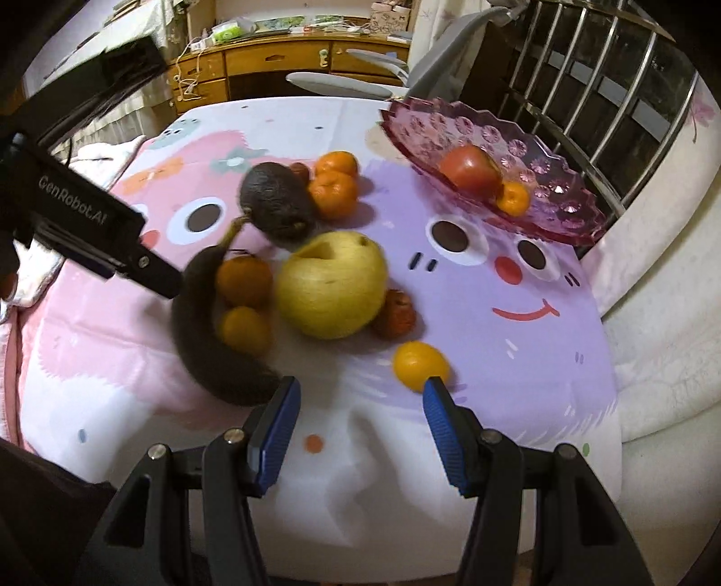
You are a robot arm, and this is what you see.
<question>I need to know which is nearer the camera, the spot at pixel column 156, row 147 or the spot at pixel column 487, row 215.
A. the spot at pixel column 156, row 147
B. the spot at pixel column 487, row 215</question>
<answer>B.</answer>
<question>what's the gap in depth from the spot at pixel column 171, row 375 to the spot at pixel column 286, row 109
A. 2 inches
B. 8 inches
C. 4 inches</question>
<answer>B.</answer>
<question>How far does the camera sit from the spot at pixel column 224, row 180?
A. 42 inches
B. 10 inches
C. 85 inches
D. 21 inches</question>
<answer>B.</answer>
<question>How far off is the spot at pixel column 399, row 434 from the spot at pixel column 171, row 375?
A. 7 inches
B. 4 inches</question>
<answer>A.</answer>
<question>Could you tell me how far apart the spot at pixel column 472, row 171 and the spot at pixel column 156, row 147 really are?
A. 12 inches
B. 19 inches
C. 8 inches</question>
<answer>B.</answer>
<question>Estimate the camera's range to the spot at pixel column 472, row 171.
A. 9 inches
B. 18 inches</question>
<answer>A.</answer>
<question>Checking: how far is the spot at pixel column 399, row 434 from my camera right now?
A. 3 inches
B. 6 inches
C. 12 inches
D. 22 inches</question>
<answer>B.</answer>
<question>How far is the spot at pixel column 224, row 180 away from the spot at pixel column 487, row 215?
A. 3 inches
B. 7 inches
C. 4 inches
D. 11 inches</question>
<answer>D.</answer>
